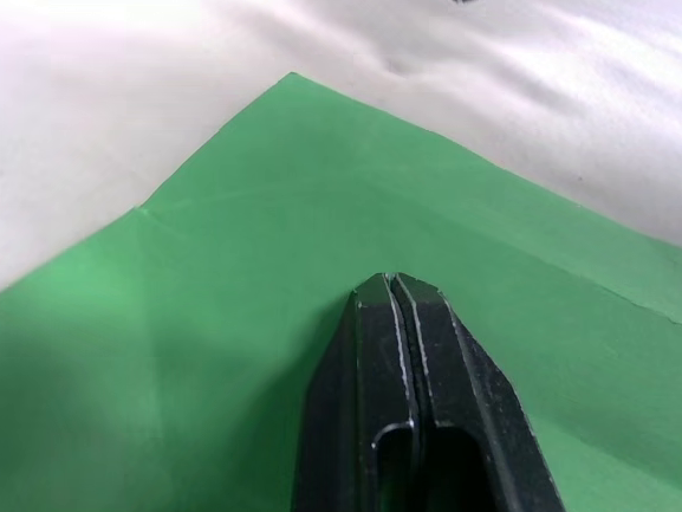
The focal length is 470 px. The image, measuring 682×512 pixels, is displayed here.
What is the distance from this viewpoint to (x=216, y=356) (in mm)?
87

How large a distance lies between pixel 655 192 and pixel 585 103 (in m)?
0.041

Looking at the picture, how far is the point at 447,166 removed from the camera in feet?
0.398

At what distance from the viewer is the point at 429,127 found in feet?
0.461

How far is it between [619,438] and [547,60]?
139mm

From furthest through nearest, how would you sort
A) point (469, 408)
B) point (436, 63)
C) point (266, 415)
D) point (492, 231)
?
1. point (436, 63)
2. point (492, 231)
3. point (266, 415)
4. point (469, 408)

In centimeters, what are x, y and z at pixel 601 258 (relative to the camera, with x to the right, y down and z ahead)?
(6.4, 0.1, 11.1)

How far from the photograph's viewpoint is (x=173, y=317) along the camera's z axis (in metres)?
0.090

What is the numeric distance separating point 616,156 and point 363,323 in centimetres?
12.1

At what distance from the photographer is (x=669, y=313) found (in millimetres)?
104

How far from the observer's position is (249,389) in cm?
8.4

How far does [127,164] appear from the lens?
0.377 feet

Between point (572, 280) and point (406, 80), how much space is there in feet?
0.273

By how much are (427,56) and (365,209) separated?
0.259 ft

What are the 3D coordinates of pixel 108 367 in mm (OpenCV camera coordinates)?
(-42, 20, 83)

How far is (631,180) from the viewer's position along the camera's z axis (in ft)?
0.461

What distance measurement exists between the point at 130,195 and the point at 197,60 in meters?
0.052

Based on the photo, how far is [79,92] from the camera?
12.4cm

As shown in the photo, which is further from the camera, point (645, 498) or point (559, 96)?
point (559, 96)

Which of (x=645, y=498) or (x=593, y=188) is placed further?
(x=593, y=188)

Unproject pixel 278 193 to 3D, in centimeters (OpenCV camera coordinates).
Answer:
(-1.5, -1.5, 10.9)

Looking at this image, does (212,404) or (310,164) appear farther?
(310,164)

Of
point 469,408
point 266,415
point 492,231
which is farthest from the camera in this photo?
point 492,231
